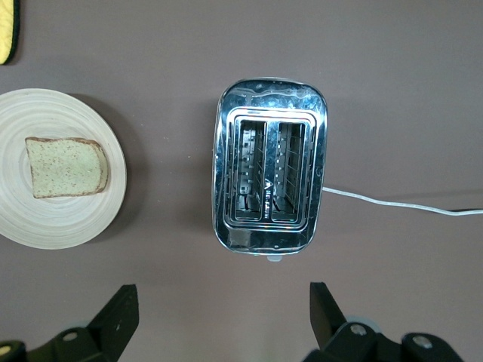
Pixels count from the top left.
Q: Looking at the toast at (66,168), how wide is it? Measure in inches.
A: Roughly 5.6 inches.
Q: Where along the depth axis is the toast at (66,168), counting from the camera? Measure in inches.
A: Somewhere near 21.5 inches.
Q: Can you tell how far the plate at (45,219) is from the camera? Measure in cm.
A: 57.1 centimetres, roughly.
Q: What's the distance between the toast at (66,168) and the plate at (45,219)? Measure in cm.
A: Just about 11.6 centimetres.
